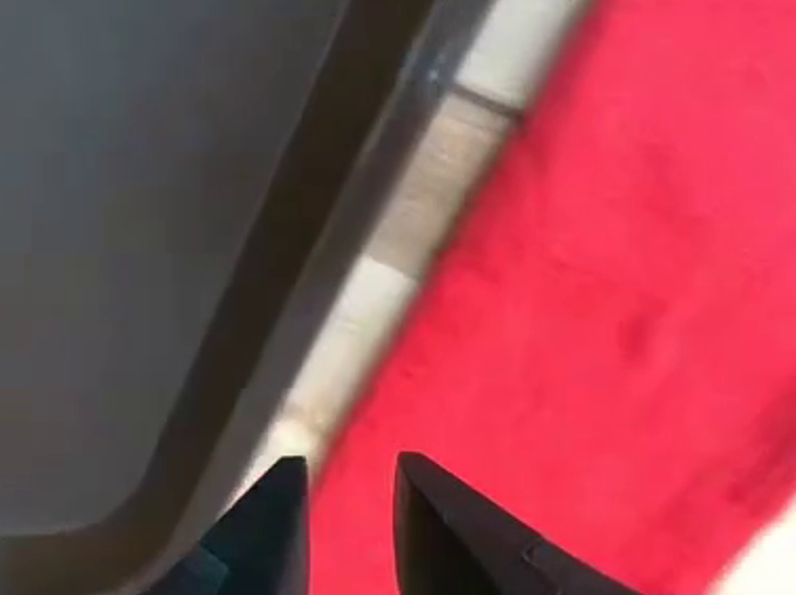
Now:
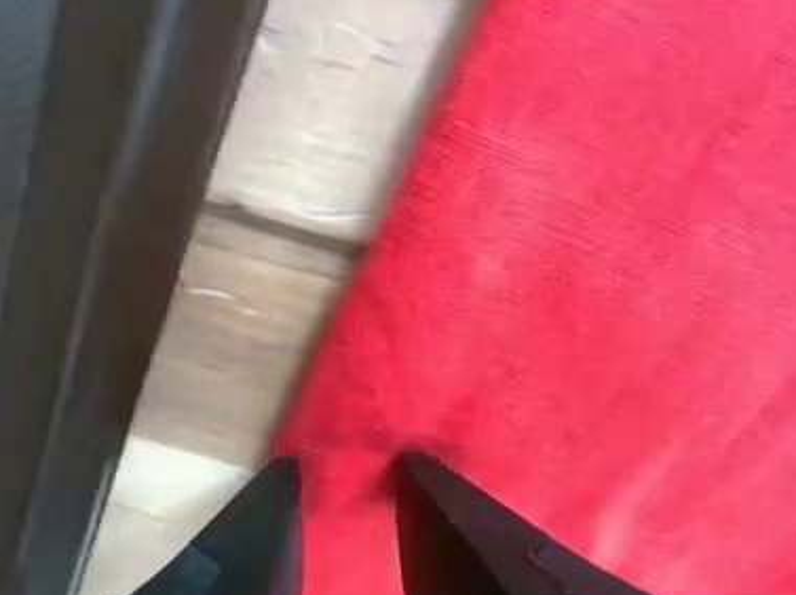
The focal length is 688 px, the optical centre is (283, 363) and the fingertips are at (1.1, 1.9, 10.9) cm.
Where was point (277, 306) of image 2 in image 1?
[461, 154]
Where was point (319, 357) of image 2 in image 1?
[485, 193]
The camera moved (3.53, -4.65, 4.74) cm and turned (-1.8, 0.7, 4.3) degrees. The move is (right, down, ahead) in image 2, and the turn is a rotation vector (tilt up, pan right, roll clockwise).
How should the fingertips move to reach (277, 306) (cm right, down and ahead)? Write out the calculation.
Match in image 1: (461, 154)
Lens distortion: small
Corrected for the turn = (461, 154) rotated by (1.8, -0.7, -4.3) degrees = (437, 118)
Disparity in y = 118 − 306 = -188 px
Pixels from centre = 118 − 363 = -245 px
Depth = (focal length × move down − pixels from centre × move ahead) ÷ disparity = (688 × (-4.65) − (-245) × 4.74) ÷ (-188) = (-3199.2 − (-1161.3)) ÷ (-188) = -2037.9 ÷ (-188) = 10.8 cm
Right of the camera = (x − centre x) × depth ÷ focal length = (277 − 283) × 10.8 ÷ 688 = -0.1 cm
Down from the camera = (y − centre y) × depth ÷ focal length = (306 − 363) × 10.8 ÷ 688 = -0.9 cm
From the fingertips = (right, down, depth) − fingertips = (-0.1, -0.9, 10.8) − (1.1, 1.9, 10.9) = (-1.2, -2.8, -0.1) cm
If I closed now, would that point be between the fingertips? no
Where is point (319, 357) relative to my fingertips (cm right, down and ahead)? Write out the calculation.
Match in image 1: (485, 193)
Lens distortion: small
Corrected for the turn = (485, 193) rotated by (1.8, -0.7, -4.3) degrees = (463, 156)
Disparity in y = 156 − 357 = -201 px
Pixels from centre = 156 − 363 = -207 px
Depth = (focal length × move down − pixels from centre × move ahead) ÷ disparity = (688 × (-4.65) − (-207) × 4.74) ÷ (-201) = (-3199.2 − (-981.18)) ÷ (-201) = -2218.02 ÷ (-201) = 11.0 cm
Right of the camera = (x − centre x) × depth ÷ focal length = (319 − 283) × 11.0 ÷ 688 = 0.6 cm
Down from the camera = (y − centre y) × depth ÷ focal length = (357 − 363) × 11.0 ÷ 688 = -0.1 cm
From the fingertips = (right, down, depth) − fingertips = (0.6, -0.1, 11.0) − (1.1, 1.9, 10.9) = (-0.5, -2.0, 0.1) cm
If I closed now, would that point be between the fingertips? maybe
